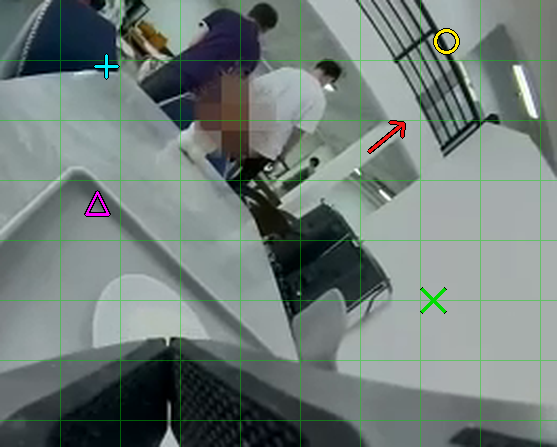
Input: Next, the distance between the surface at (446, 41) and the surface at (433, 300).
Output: ~3.17 meters
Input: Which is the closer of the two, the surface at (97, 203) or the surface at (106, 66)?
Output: The surface at (97, 203)
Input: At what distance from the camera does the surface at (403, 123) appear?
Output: ~4.23 meters
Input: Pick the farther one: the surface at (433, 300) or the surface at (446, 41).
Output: The surface at (446, 41)
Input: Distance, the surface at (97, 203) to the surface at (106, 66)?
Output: ~0.54 meters
